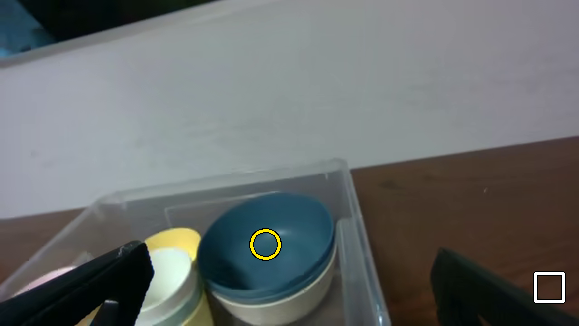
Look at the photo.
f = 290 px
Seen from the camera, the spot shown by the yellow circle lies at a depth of 410 mm.
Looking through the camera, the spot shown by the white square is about 312 mm away.
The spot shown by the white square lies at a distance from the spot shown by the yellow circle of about 327 mm.
